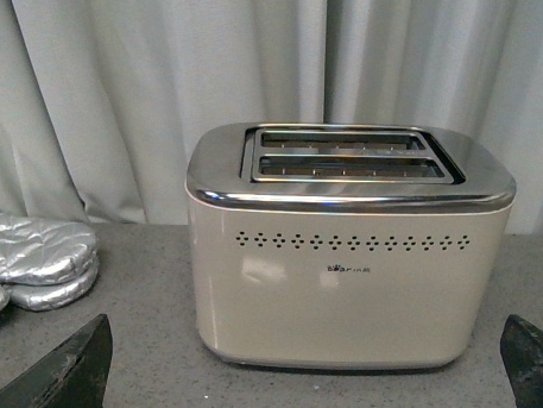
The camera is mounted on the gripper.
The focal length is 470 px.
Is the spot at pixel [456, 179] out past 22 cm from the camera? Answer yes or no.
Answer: yes
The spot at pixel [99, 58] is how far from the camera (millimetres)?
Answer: 548
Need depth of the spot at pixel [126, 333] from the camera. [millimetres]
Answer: 459
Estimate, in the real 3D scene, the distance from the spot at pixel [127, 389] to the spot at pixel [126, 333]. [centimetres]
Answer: 7.1
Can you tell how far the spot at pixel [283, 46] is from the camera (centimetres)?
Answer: 54.6
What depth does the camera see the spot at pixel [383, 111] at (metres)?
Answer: 0.617
